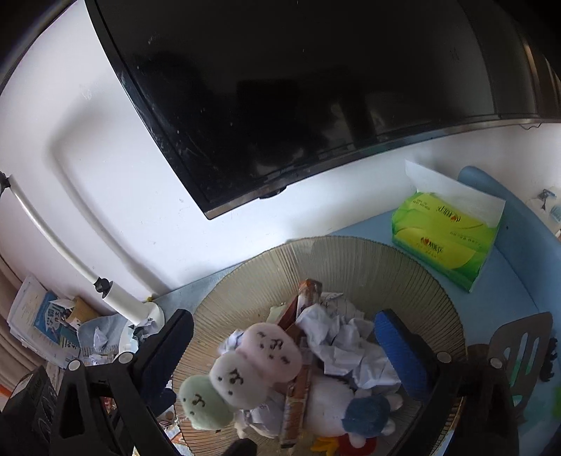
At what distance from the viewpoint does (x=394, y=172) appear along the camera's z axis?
0.294 metres

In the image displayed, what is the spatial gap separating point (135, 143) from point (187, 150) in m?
0.157

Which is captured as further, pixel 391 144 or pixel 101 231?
pixel 101 231

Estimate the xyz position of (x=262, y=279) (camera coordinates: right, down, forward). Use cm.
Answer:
(-2.4, 5.0, 28.1)

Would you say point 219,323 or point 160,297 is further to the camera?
point 160,297

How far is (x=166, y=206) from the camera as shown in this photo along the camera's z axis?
0.306 meters

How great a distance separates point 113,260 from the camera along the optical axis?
370 mm

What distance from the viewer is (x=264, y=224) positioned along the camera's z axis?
34.5 centimetres

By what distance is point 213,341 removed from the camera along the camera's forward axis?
0.236 m

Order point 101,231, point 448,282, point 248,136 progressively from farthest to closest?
point 101,231
point 448,282
point 248,136

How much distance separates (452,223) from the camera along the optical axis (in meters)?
0.230

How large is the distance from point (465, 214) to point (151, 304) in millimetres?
601

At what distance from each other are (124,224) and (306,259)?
32.1cm

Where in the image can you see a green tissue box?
[445,235]

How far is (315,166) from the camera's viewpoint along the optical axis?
182 millimetres

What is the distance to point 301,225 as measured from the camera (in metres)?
0.349

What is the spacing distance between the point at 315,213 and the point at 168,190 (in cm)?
23.0

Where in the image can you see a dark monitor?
(298,98)

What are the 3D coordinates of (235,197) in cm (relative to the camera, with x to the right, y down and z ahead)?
(-4.2, -4.0, 19.5)
